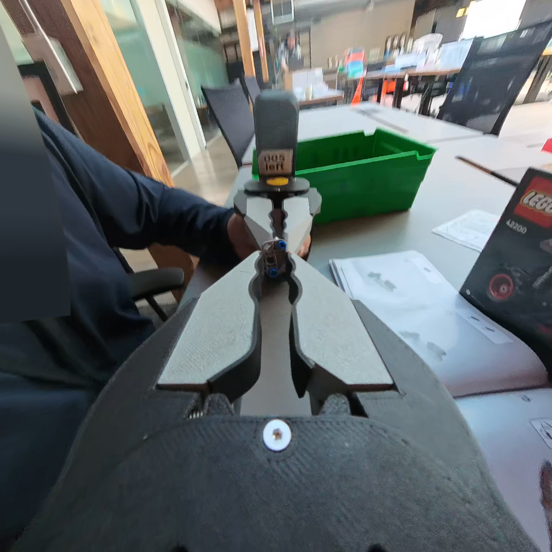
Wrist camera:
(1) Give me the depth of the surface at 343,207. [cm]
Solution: 40.4 cm.
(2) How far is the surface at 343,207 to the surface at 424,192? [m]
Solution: 0.201 m.
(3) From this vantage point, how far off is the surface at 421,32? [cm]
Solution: 484.9 cm.
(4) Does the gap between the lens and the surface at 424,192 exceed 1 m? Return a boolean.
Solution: False
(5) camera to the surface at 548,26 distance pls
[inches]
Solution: 36.1 in.
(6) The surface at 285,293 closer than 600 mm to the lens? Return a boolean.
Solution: True
